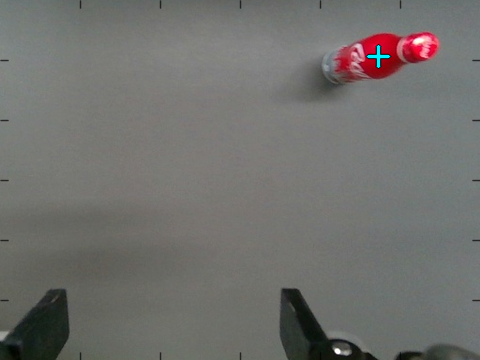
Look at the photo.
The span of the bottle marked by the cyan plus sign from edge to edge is 49 mm.
